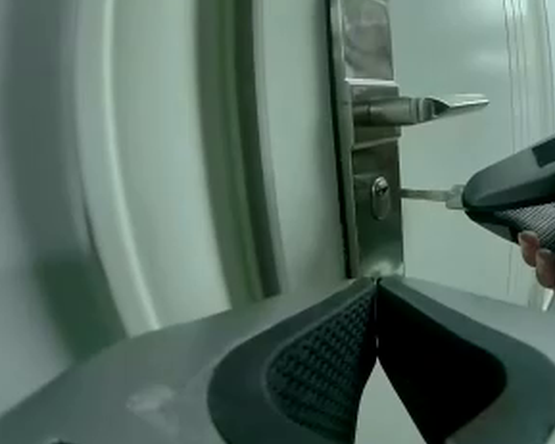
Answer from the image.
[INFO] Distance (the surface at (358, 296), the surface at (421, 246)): 24.1cm
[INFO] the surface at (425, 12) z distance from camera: 23.5cm
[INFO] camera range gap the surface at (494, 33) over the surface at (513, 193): 19.7cm
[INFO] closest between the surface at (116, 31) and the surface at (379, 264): the surface at (116, 31)
